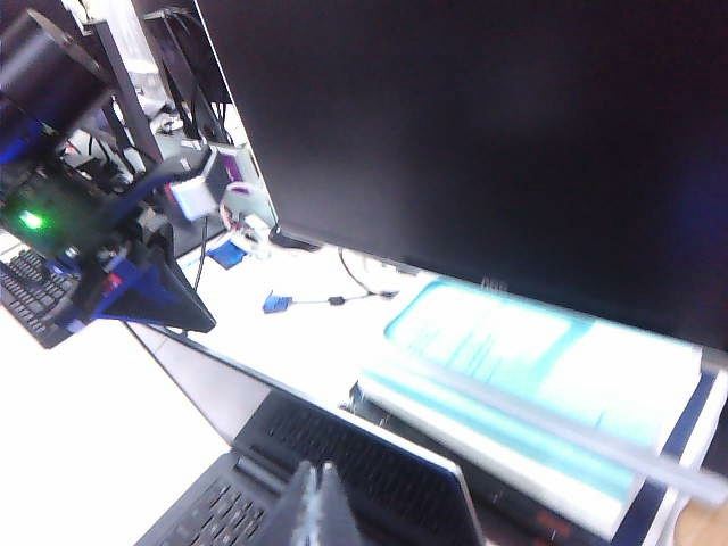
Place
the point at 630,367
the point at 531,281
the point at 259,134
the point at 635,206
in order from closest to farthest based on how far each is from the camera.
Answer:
1. the point at 635,206
2. the point at 531,281
3. the point at 630,367
4. the point at 259,134

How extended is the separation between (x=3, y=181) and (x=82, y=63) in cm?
8.2

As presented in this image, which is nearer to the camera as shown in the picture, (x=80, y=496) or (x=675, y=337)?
(x=675, y=337)

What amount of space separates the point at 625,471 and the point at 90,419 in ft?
2.00

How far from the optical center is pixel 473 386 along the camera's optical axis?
0.43m

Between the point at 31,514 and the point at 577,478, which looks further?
the point at 31,514

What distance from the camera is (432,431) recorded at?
463 millimetres

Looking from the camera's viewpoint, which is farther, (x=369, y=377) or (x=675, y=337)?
(x=369, y=377)

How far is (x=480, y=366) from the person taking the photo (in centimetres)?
45.5

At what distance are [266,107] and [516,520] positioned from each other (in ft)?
1.31

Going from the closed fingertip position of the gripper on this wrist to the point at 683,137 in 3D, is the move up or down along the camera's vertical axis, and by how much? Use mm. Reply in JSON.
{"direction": "up", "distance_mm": 104}

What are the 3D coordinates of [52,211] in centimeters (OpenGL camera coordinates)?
(-19.0, 3.6, -31.2)

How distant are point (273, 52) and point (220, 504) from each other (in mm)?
412

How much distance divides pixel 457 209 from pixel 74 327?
25.8 cm

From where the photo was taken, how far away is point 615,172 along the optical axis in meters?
0.29

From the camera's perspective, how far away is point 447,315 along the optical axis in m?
0.52

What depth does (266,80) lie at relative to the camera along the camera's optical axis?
43.9 centimetres

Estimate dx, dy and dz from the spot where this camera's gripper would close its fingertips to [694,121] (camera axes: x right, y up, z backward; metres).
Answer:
(0.166, 0.110, -0.156)

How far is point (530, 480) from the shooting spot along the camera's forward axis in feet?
1.31

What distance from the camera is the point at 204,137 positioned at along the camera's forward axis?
1.07m

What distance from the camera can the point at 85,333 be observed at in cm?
81.6

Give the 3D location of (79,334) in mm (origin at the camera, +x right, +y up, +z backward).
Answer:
(-458, -100, -817)

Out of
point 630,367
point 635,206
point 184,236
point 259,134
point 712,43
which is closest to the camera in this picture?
point 712,43

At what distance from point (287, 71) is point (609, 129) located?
252 mm

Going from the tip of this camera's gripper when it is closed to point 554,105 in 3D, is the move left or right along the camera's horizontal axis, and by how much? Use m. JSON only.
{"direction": "right", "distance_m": 0.112}

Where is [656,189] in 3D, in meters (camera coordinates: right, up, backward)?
(0.155, 0.044, -0.281)

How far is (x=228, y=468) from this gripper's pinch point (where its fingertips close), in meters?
0.48
